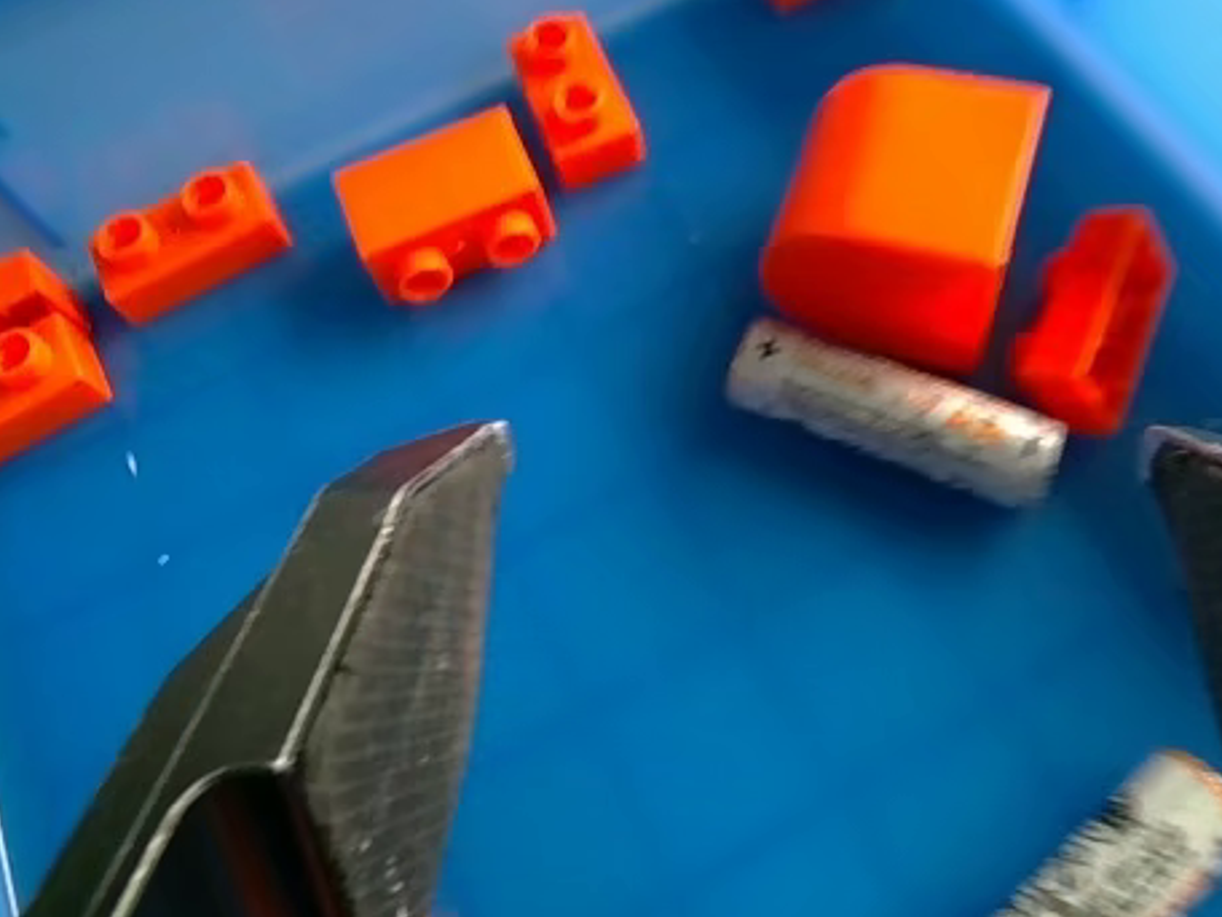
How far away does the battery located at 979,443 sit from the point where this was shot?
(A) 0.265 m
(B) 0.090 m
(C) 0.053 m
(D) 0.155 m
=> (D)
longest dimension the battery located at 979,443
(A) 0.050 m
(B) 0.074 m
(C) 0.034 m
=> (A)
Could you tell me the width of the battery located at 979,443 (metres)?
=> 0.014 m
